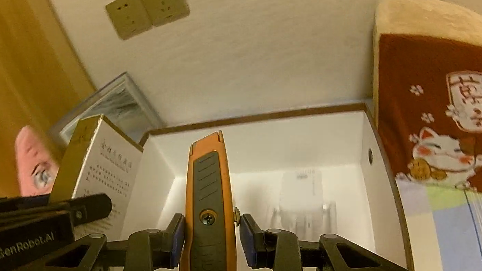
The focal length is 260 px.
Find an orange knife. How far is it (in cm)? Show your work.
Position in the image: (210, 181)
Opposite edges: (185, 212), (233, 211)
Size in pixels = sqrt((233 - 185)^2 + (212 - 211)^2) = 48 px
Physical size ≈ 2.7 cm
Depth = focal length * physical size / size in pixels = 260 * 2.7 / 48 = 14.6 cm
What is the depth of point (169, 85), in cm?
55.5
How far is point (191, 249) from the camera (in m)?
0.127
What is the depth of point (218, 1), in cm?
40.7
